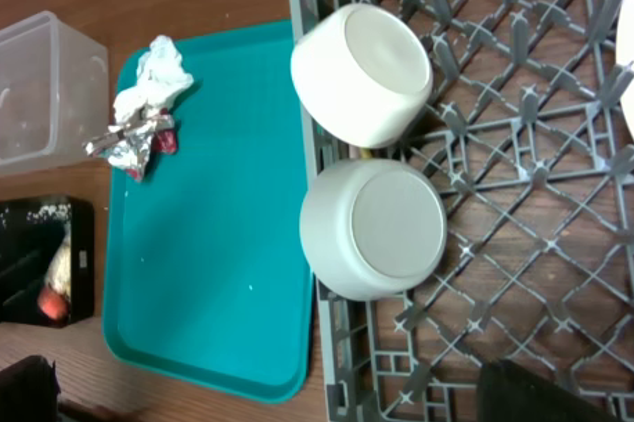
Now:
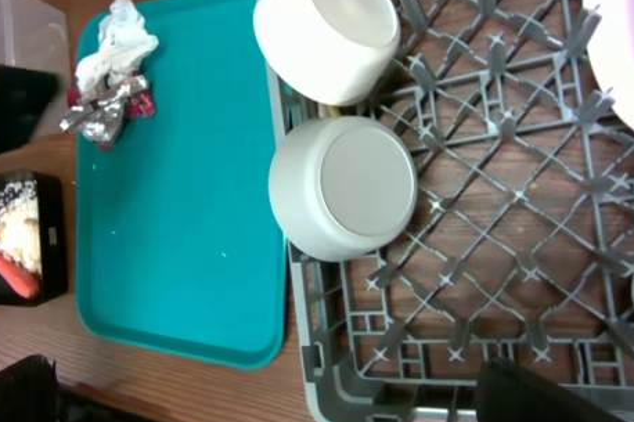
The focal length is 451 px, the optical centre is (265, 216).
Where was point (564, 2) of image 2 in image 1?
[596, 54]
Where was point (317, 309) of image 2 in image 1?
[342, 346]
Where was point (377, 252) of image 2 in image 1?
[404, 292]
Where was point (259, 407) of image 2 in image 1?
out of view
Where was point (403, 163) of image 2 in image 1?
[434, 207]
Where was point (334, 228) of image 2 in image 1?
[363, 269]
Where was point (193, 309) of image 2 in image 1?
[216, 339]
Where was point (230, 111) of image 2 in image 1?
[261, 146]
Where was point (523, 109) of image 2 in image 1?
[555, 157]
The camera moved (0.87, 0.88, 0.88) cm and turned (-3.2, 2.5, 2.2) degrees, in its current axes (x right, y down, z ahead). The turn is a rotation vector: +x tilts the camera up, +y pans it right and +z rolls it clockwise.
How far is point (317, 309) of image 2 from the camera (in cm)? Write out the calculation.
Same point in image 1: (342, 346)
Lens distortion: small
With the camera's turn undone = (342, 346) rotated by (3.2, -2.5, -2.2) degrees = (325, 316)
Shift in x = 325 − 317 = 8 px, too small to triangulate
Depth ≈ 36.9 cm
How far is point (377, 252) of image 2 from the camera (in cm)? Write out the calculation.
Same point in image 1: (404, 292)
Lens distortion: small
With the camera's turn undone = (404, 292) rotated by (3.2, -2.5, -2.2) degrees = (384, 261)
Shift in y = 261 − 252 = 9 px, too small to triangulate
Depth ≈ 40.8 cm
